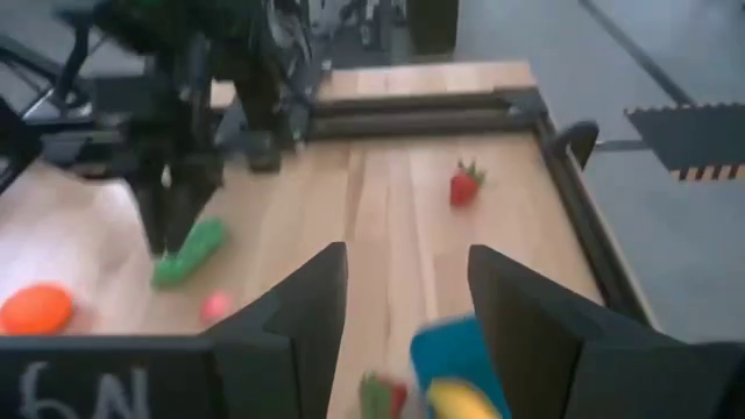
From the viewpoint of someone standing in front of the camera but facing toward the lens, on which side, right or left, does the banana sit relative to the pink ball?
=> left
If a crop box centered on the pink ball were slid until it was centered on the strawberry at pixel (467, 180), would it slide left or right?
=> right
Measuring the gap starting at the gripper and ending at the banana, which direction would the ruler point, from the camera's view, right or left?
=> right
If the banana and the strawberry at pixel (467, 180) swapped places, would the banana look smaller to the camera afterward?
=> yes
When rendering a z-buffer whose values increase with distance from the camera, which has the smaller value, the strawberry at pixel (467, 180) or the banana?
=> the banana
